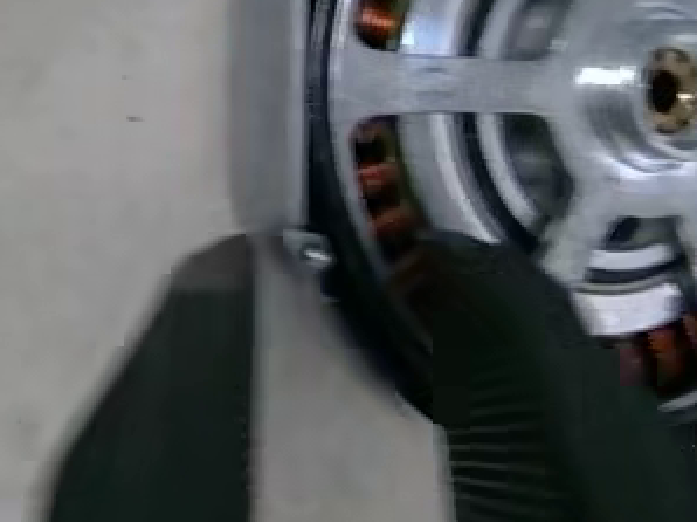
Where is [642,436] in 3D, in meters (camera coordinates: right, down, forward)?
(0.021, 0.012, 0.070)

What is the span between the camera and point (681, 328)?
0.125 m

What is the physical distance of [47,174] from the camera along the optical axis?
108 millimetres

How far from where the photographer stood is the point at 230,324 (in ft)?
0.262

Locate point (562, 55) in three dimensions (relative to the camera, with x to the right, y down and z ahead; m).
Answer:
(0.024, -0.024, 0.108)

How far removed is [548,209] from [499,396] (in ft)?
0.135

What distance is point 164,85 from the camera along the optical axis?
0.112 metres

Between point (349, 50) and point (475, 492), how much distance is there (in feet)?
0.158

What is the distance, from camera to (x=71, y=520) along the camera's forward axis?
6.3 cm

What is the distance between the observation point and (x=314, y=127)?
10.4 cm

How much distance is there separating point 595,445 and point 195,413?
0.094 ft

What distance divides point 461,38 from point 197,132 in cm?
3.4

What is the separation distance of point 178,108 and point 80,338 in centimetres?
3.1

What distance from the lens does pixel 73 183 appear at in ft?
0.358

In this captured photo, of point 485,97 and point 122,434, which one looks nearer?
point 122,434

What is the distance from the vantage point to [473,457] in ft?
0.280

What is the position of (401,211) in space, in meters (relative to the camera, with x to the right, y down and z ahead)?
(0.006, -0.006, 0.108)

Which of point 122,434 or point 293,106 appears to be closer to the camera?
point 122,434

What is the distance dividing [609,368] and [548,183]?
0.140ft

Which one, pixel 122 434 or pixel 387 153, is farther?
pixel 387 153

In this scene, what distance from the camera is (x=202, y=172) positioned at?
116 millimetres
